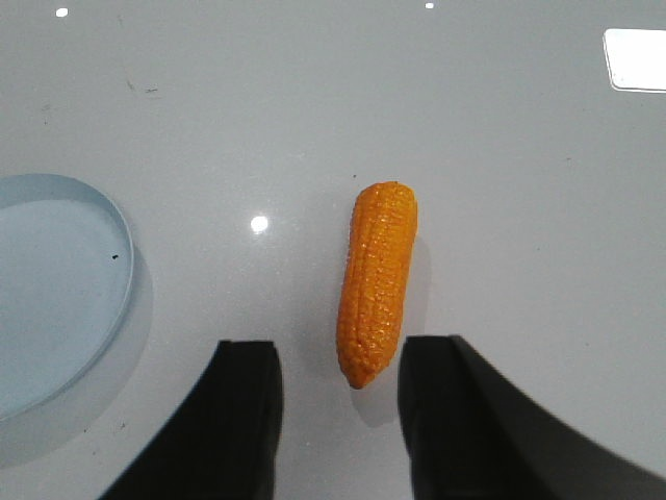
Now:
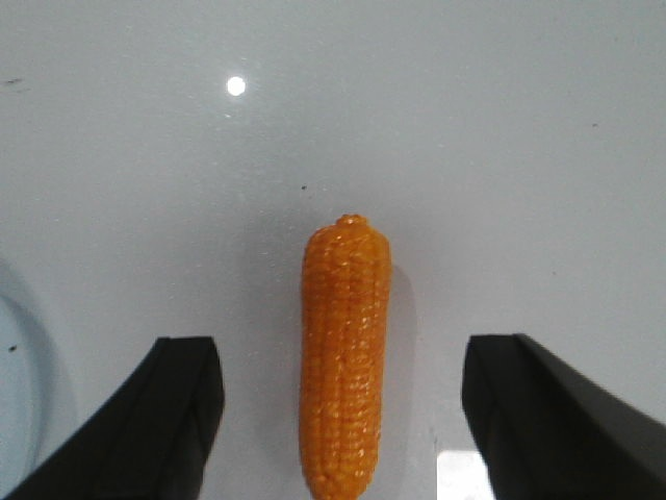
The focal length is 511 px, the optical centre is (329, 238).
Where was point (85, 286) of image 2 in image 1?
[181, 222]
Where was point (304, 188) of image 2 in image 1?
[355, 176]
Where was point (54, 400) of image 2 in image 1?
[139, 297]
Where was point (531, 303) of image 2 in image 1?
[518, 266]
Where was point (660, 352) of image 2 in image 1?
[616, 309]
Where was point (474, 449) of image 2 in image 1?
hidden
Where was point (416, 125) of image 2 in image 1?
[440, 146]
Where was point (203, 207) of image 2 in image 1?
[279, 180]
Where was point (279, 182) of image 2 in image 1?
[337, 170]
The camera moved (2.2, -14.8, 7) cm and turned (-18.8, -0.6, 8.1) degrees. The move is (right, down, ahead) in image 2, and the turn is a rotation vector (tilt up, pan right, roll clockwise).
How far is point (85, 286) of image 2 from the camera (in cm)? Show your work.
Same point in image 1: (181, 222)
Lens distortion: small
Without the rotation = (181, 222) rotated by (18.8, 0.6, -8.1) degrees = (165, 70)
Shift in y = 70 - 286 = -216 px
Pixels from centre = 70 - 238 = -168 px
Depth = (focal length * move down - pixels from centre * move ahead) / shift = (511 * (-14.8) - (-168) * 7) / (-216) = (-7562.8 - (-1176)) / (-216) = -6386.8 / (-216) = 29.6 cm
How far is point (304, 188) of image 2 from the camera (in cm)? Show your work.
Same point in image 1: (355, 176)
Lens distortion: small
Without the rotation = (355, 176) rotated by (18.8, 0.6, -8.1) degrees = (341, -12)
Shift in y = -12 - 188 = -200 px
Pixels from centre = -12 - 238 = -250 px
Depth = (focal length * move down - pixels from centre * move ahead) / shift = (511 * (-14.8) - (-250) * 7) / (-200) = (-7562.8 - (-1750)) / (-200) = -5812.8 / (-200) = 29.1 cm
